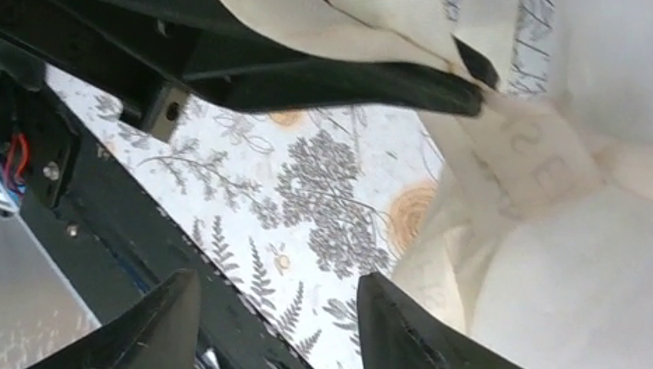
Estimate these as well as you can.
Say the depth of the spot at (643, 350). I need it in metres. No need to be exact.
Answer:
Its depth is about 0.21 meters.
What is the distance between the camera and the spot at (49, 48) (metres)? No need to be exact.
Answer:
Approximately 0.14 meters.
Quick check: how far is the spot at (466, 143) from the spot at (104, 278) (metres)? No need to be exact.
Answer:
I'd say 0.35 meters.
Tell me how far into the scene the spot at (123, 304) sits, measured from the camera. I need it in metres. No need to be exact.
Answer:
Maybe 0.43 meters.
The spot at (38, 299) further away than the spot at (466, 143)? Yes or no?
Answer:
yes
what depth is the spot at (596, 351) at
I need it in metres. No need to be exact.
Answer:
Around 0.22 meters.
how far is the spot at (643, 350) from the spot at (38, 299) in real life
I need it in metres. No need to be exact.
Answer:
About 0.46 meters.
